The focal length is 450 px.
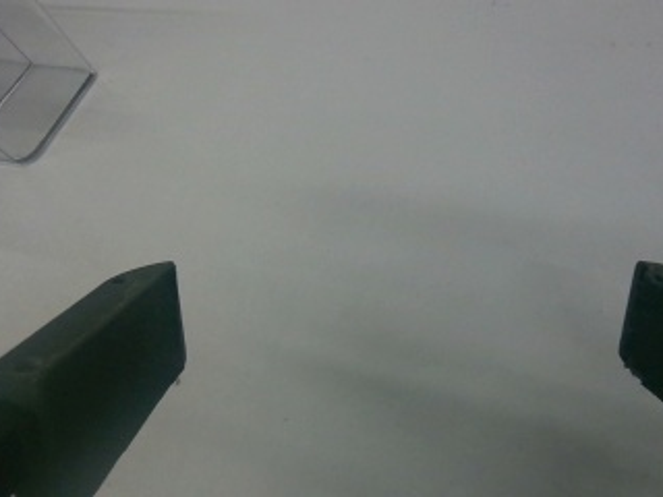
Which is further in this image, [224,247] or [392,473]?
[224,247]

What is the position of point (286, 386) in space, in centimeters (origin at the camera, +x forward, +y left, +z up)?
(13.5, 1.3, -4.1)

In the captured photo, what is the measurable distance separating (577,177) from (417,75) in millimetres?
75

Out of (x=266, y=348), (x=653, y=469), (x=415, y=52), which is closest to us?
(x=653, y=469)

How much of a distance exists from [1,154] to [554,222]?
237mm

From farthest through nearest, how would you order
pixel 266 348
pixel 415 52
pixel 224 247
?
pixel 415 52, pixel 224 247, pixel 266 348

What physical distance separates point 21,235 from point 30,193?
0.070 feet

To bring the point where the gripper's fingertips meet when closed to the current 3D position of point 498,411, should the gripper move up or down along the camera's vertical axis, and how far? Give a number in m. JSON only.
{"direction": "down", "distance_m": 0.037}

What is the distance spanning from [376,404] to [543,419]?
0.045 meters

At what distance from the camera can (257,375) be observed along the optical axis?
139mm

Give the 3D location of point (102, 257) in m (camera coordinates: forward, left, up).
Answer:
(0.175, 0.086, -0.004)

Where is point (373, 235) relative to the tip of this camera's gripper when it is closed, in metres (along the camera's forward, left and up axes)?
(0.040, 0.001, 0.011)

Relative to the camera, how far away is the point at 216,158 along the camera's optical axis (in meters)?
0.185

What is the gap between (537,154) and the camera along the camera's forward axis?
15.1 cm

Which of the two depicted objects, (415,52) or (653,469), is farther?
(415,52)

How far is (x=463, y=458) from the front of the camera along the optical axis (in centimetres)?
11.5

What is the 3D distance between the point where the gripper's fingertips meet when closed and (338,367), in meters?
0.039

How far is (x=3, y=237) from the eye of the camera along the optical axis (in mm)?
192

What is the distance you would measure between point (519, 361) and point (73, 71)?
24.2 cm

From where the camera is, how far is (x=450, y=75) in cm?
17.7

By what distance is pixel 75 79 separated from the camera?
228mm

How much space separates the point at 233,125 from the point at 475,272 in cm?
11.7

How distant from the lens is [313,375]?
0.135 meters

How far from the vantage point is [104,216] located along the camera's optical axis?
0.607ft

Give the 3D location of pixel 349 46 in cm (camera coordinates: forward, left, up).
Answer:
(19.8, -0.8, 8.9)

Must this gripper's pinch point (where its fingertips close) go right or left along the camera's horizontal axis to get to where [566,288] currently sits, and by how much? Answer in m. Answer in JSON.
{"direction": "right", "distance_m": 0.054}
